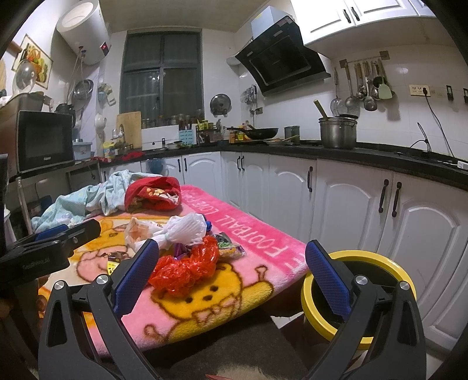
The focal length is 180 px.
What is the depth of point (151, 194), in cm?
55.0
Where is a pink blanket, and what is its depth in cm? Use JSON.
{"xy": [273, 262], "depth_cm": 32.0}
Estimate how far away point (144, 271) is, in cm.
9.0
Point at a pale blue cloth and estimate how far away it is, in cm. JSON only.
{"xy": [104, 198], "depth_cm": 55.9}
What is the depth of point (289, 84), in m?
1.388
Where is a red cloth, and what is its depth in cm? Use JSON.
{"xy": [142, 189], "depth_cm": 56.7}
